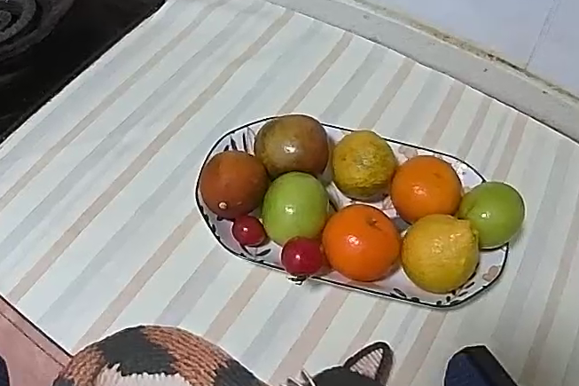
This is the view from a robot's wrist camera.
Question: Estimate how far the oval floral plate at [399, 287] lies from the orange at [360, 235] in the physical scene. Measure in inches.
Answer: The distance is about 2.4 in.

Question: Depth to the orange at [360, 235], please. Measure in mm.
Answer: Roughly 404 mm from the viewpoint.

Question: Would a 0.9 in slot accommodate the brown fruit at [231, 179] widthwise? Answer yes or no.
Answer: no

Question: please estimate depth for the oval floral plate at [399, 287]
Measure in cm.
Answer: Roughly 41.9 cm from the viewpoint.

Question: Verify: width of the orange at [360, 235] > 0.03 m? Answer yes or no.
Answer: yes

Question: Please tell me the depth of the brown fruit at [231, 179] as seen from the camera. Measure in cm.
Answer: I'd say 43.0 cm.

